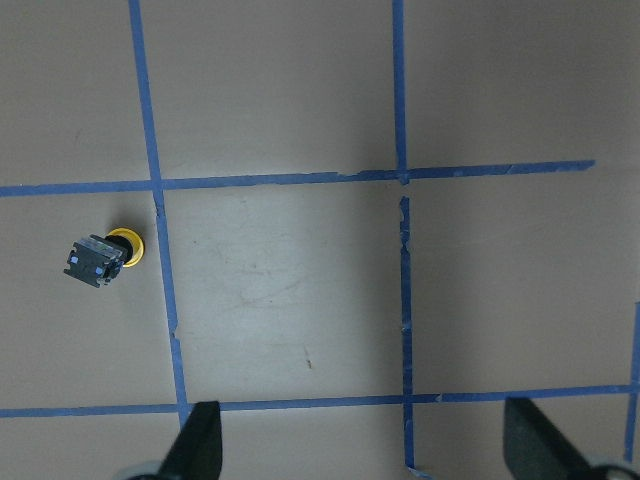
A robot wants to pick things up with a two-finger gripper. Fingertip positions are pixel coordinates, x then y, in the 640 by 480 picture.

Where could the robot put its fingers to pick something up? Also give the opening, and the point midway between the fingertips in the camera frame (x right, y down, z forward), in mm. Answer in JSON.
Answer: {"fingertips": [[90, 295], [109, 212]], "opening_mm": 81, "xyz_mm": [-202, 11, 420]}

